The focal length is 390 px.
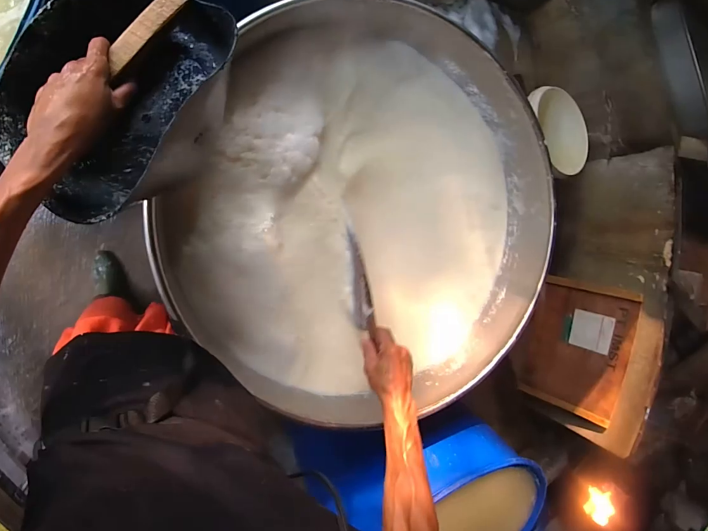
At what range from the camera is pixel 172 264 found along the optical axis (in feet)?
2.072

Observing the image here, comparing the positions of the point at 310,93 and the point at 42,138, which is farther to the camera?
the point at 310,93

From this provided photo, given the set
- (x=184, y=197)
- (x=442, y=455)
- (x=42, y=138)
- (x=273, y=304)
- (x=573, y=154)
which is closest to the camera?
(x=42, y=138)

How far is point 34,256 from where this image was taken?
3.478ft

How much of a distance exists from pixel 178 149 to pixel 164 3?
16.6cm

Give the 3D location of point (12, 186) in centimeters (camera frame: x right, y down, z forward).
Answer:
(-27.2, -6.3, 21.7)

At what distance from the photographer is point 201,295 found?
2.133ft

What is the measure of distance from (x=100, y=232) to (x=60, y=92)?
108.5 cm

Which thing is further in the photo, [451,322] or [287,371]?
[451,322]

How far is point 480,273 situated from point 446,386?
0.929 feet

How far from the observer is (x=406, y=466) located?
52.0cm

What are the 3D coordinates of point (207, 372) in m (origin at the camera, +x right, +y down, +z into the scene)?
(-0.185, 0.141, 0.463)

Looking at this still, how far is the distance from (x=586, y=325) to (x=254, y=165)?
1484 mm

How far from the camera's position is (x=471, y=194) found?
34.32 inches

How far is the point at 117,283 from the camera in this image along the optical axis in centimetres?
116.7

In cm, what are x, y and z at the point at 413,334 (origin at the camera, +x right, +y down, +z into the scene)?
(13.5, 15.2, 84.8)

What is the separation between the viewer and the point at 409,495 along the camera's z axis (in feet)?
1.595

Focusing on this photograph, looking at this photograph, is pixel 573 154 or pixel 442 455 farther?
pixel 573 154

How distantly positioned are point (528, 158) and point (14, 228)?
0.912m

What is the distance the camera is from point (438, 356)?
86.5 centimetres

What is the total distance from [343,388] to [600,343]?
121.4cm

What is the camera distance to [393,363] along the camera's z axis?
2.027ft

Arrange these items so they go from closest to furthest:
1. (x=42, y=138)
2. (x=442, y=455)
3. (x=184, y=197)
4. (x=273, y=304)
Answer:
1. (x=42, y=138)
2. (x=184, y=197)
3. (x=273, y=304)
4. (x=442, y=455)
